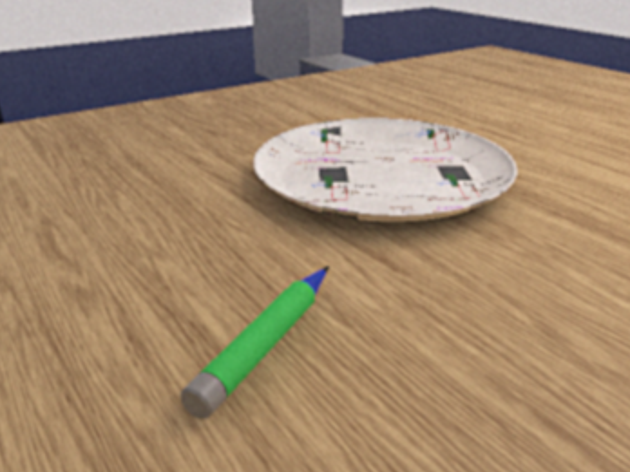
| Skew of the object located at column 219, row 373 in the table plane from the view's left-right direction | 62° |
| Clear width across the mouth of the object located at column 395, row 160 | 19.7 centimeters |
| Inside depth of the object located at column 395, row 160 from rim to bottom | 1.5 centimeters |
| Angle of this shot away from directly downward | 61° |
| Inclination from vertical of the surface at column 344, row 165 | 90° |
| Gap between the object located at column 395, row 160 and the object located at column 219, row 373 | 5.1 centimeters |
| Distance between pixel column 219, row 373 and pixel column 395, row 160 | 29.1 centimeters |
